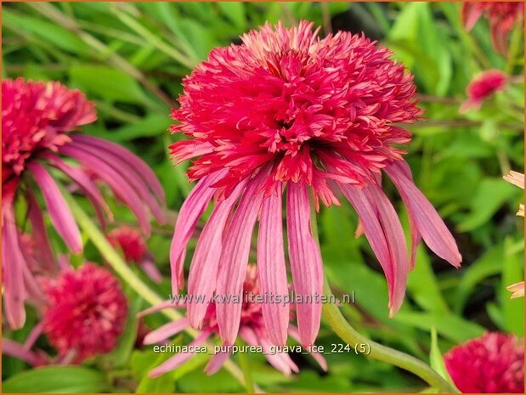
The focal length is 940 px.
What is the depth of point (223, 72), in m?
0.20
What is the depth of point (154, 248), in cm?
37.6
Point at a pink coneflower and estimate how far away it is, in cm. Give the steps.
Location: (293, 151)
Endpoints: (229, 342), (331, 36)
Span in pixels = sqrt((331 - 229)^2 + (342 - 36)^2) = 323 px
Physical span ≈ 6.6 cm
Distance from the camera = focal length * physical span / span in pixels = 940 * 6.6 / 323 = 19.2 cm
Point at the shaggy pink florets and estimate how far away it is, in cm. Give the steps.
Location: (295, 110)
Endpoints: (172, 116), (415, 101)
Span in pixels = sqrt((415 - 172)^2 + (116 - 101)^2) = 243 px
Physical span ≈ 5.0 cm
Distance from the camera = focal length * physical span / span in pixels = 940 * 5.0 / 243 = 19.3 cm
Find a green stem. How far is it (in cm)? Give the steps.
Location: (132, 275)
Endpoints: (62, 189), (252, 386)
Span in pixels = sqrt((252 - 62)^2 + (386 - 189)^2) = 274 px
Physical span ≈ 7.5 cm
Distance from the camera = focal length * physical span / span in pixels = 940 * 7.5 / 274 = 25.7 cm
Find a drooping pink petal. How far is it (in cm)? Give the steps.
Location: (236, 260)
Endpoints: (224, 343), (260, 172)
Span in pixels = sqrt((260 - 224)^2 + (343 - 172)^2) = 175 px
Physical span ≈ 3.5 cm
Distance from the camera = focal length * physical span / span in pixels = 940 * 3.5 / 175 = 18.8 cm
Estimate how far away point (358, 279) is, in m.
0.37
